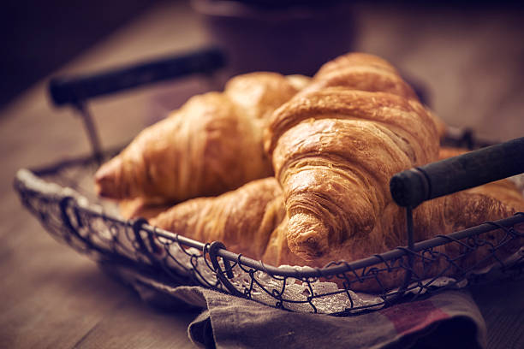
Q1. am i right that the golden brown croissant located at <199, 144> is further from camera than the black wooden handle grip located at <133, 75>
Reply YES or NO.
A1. NO

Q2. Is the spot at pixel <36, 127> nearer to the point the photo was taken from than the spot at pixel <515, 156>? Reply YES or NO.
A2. NO

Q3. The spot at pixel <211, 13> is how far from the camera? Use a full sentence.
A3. The spot at pixel <211, 13> appears at a camera distance of 58.4 cm.

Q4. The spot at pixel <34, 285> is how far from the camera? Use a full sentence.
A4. Along the camera's viewing axis, the spot at pixel <34, 285> is 41.6 cm out.

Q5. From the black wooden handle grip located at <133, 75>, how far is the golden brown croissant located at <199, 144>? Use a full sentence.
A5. From the black wooden handle grip located at <133, 75> to the golden brown croissant located at <199, 144> it is 11.2 cm.

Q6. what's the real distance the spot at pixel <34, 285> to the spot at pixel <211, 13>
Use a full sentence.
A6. As the crow flies, the spot at pixel <34, 285> to the spot at pixel <211, 13> is 26.2 cm.

